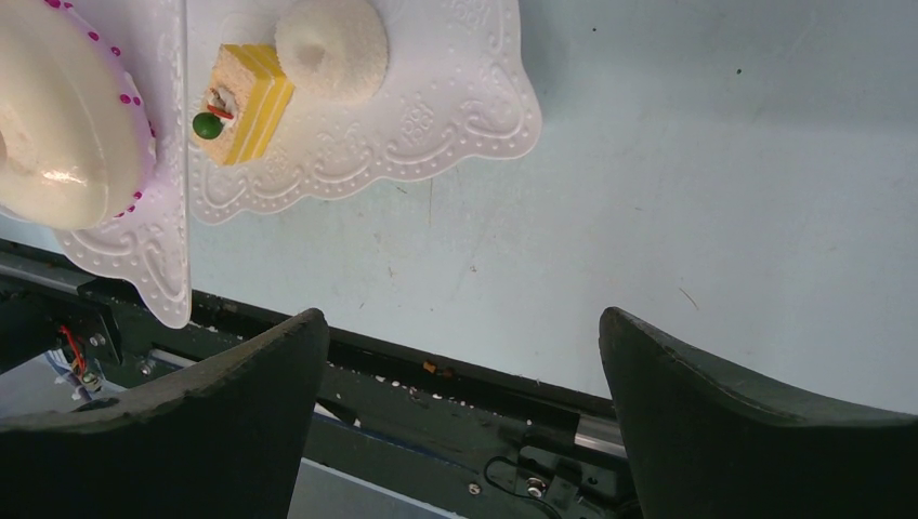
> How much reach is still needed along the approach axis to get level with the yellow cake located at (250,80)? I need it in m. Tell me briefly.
0.144 m ahead.
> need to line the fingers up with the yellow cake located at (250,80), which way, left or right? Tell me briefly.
Left.
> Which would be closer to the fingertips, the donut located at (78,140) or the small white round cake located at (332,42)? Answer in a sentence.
It's the donut.
